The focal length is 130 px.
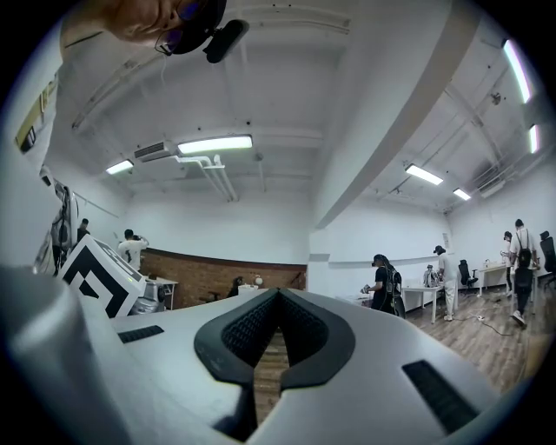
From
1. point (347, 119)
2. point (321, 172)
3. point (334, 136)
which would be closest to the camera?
point (347, 119)

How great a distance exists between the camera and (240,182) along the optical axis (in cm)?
275.4

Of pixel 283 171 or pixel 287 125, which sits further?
pixel 283 171

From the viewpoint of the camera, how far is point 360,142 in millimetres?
939

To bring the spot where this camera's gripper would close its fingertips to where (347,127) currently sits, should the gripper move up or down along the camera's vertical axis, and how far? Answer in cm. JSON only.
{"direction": "up", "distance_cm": 105.7}

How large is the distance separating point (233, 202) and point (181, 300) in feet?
7.930

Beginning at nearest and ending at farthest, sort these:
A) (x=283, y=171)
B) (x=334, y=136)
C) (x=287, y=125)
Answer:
(x=334, y=136)
(x=287, y=125)
(x=283, y=171)

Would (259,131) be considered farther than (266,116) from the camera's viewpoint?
Yes

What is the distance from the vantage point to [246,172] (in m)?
2.535

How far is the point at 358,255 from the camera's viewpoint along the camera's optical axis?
8.373ft

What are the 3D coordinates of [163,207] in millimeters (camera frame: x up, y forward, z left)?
(367, 2602, 2936)

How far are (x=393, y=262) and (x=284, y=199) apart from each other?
3.087m

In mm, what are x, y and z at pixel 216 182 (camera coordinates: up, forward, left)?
(736, 2264, 1220)

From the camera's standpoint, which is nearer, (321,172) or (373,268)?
(321,172)

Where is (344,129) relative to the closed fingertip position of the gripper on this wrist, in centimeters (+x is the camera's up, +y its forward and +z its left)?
(106.8, 107.7, -70.0)

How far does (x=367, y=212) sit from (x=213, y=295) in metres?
3.899

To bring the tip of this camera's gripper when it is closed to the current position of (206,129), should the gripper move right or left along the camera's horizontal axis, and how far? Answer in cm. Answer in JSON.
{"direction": "left", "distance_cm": 119.7}

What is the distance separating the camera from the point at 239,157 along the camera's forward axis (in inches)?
85.96

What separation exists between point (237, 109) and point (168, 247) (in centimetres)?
300.0

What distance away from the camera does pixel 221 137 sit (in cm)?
140.9

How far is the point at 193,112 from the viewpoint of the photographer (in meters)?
1.384

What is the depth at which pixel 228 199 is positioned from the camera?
8.830 ft

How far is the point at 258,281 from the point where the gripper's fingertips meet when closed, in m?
2.529

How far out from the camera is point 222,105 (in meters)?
1.376

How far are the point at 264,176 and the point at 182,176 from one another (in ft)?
5.100

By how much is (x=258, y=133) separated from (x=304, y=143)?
76.1cm

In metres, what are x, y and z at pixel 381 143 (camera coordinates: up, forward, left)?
(0.560, 0.716, -0.718)
